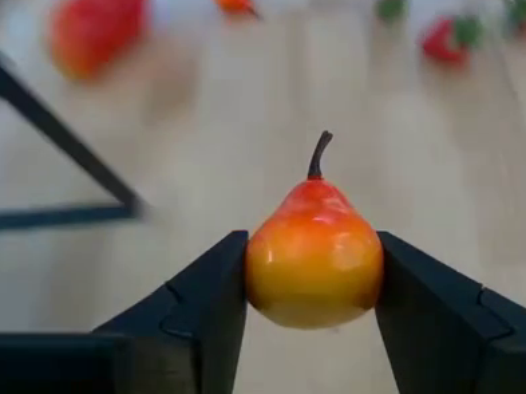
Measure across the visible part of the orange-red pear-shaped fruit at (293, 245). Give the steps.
Real span ~ 2.7 cm
Edge pixels: (246, 268), (360, 215)
Span in pixels = sqrt((360 - 246)**2 + (268 - 215)**2) = 126 px
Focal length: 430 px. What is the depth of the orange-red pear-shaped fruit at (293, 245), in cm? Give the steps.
Depth = focal length * real span / span in pixels = 430 * 2.7 / 126 = 9.2 cm
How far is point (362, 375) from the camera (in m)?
0.224
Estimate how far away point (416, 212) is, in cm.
26.4
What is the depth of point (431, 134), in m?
0.291
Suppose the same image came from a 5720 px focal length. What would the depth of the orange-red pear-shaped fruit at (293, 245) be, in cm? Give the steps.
Depth = focal length * real span / span in pixels = 5720 * 2.7 / 126 = 122.6 cm
